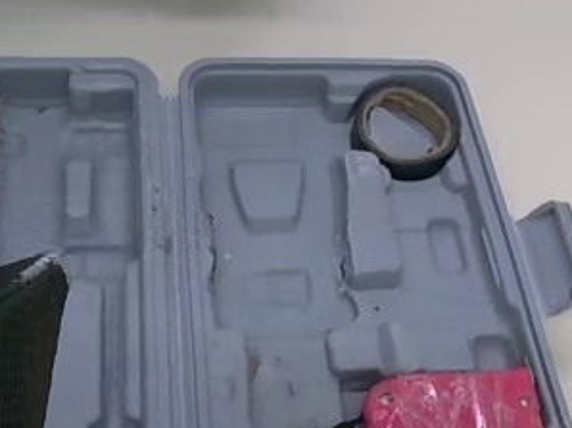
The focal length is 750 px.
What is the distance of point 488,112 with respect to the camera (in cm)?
33.9

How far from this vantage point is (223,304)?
26.4cm

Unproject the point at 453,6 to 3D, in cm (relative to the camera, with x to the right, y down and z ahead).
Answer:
(8.3, -10.2, 37.4)

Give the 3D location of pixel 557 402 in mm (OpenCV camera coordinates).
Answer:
(89, 62, 245)

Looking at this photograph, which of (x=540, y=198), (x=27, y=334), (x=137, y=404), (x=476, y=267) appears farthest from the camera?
(x=540, y=198)

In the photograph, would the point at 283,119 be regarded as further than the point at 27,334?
Yes

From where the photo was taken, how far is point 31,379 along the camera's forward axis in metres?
0.09

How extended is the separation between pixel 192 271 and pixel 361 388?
0.07m

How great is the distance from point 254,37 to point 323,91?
51 millimetres

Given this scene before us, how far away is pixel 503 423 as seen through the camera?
23.7cm

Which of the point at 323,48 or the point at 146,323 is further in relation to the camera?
the point at 323,48

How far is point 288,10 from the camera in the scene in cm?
35.5

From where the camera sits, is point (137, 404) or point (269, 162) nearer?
point (137, 404)

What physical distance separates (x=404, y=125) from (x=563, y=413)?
0.422 feet

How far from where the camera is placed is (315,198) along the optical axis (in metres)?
0.29

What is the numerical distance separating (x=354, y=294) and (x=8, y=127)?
0.491ft

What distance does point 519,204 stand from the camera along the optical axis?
0.31 metres

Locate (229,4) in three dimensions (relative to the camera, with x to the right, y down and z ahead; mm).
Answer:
(-27, -97, 351)

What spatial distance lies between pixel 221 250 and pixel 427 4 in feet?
0.58

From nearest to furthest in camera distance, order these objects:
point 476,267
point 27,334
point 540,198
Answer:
point 27,334, point 476,267, point 540,198

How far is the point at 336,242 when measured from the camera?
0.927 feet

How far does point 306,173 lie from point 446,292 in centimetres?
7.1

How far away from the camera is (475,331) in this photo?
0.880 feet
